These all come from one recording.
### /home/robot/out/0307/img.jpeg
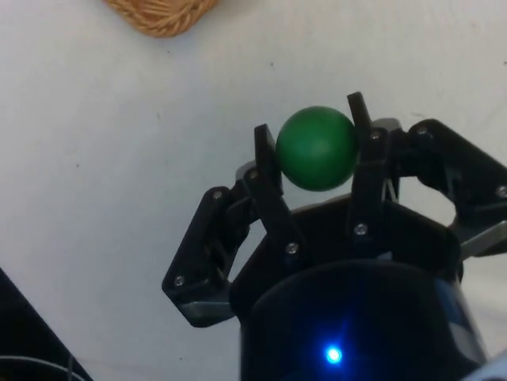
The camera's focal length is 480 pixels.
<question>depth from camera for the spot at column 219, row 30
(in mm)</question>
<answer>433 mm.</answer>
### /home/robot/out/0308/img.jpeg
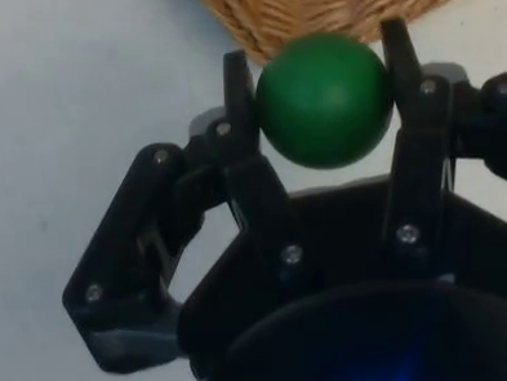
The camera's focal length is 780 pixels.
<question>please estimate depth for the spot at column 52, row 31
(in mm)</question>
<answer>441 mm.</answer>
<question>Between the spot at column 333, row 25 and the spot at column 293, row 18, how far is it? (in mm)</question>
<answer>22 mm.</answer>
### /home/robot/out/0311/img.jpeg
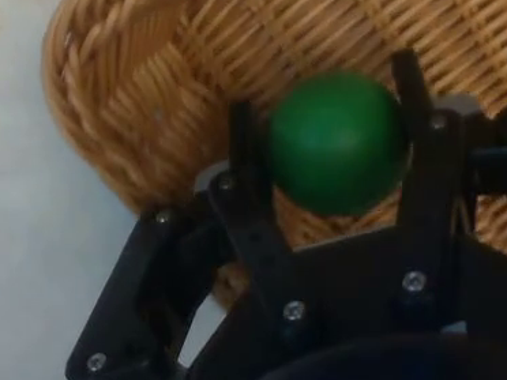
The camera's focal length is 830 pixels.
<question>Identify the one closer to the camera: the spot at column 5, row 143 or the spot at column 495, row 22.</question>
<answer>The spot at column 495, row 22.</answer>
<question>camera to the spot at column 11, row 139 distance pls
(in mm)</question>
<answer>318 mm.</answer>
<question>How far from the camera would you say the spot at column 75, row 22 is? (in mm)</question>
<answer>228 mm.</answer>
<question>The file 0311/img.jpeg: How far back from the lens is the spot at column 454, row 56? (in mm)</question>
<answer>282 mm.</answer>
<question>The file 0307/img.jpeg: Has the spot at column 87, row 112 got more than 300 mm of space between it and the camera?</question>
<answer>Yes.</answer>
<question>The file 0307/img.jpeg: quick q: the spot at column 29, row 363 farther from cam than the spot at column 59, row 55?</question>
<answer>Yes.</answer>
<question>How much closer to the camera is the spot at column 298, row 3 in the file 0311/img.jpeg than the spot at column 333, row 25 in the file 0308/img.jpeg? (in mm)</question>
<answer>117 mm.</answer>
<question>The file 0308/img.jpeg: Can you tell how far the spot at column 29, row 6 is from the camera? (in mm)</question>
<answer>434 mm.</answer>
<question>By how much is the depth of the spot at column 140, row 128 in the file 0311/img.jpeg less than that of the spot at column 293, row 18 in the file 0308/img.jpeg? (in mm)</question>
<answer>142 mm.</answer>
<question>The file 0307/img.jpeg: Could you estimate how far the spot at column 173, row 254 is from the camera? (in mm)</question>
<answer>582 mm.</answer>
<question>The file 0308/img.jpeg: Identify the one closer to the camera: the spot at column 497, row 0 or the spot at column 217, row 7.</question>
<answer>The spot at column 217, row 7.</answer>
